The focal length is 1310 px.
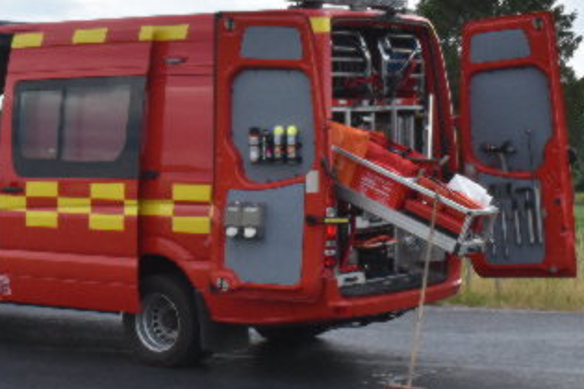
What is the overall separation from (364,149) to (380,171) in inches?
9.3

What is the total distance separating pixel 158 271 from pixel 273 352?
1.35 meters

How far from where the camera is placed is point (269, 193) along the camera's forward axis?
29.1 feet

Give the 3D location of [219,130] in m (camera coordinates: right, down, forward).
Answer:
(-0.50, -0.44, 9.07)

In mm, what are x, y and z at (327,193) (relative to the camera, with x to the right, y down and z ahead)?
(229, -7, 8664)

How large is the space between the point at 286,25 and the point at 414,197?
143 cm

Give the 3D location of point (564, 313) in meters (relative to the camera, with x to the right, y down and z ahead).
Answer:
(2.65, 1.17, 13.13)

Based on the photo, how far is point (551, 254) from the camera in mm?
9958

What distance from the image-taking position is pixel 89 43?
988cm

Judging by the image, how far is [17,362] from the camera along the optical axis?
10.2 metres

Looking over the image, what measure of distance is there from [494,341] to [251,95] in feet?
11.5

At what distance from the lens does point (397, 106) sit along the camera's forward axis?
9.99 m

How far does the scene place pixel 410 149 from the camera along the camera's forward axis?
9.93 m

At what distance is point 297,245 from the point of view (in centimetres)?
875

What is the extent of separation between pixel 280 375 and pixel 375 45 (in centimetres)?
255

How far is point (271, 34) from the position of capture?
8864 millimetres

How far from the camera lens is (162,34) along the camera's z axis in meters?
9.47

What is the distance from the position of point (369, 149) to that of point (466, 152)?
1685 millimetres
